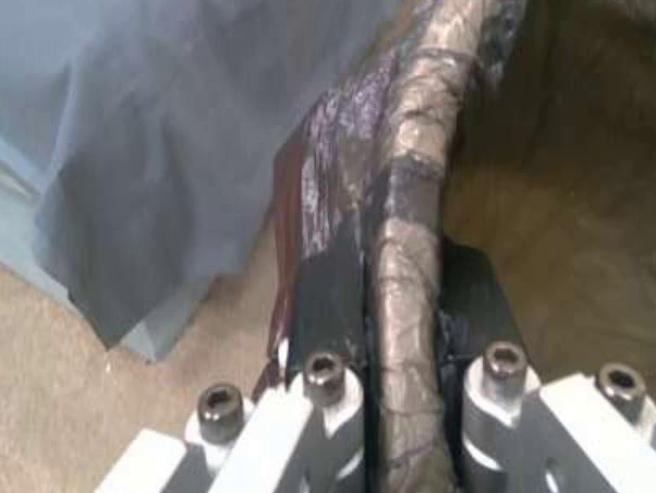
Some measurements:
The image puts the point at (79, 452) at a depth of fifty-two centimetres.
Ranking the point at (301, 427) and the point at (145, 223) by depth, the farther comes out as the point at (145, 223).
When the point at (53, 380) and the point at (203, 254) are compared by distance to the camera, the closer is the point at (203, 254).
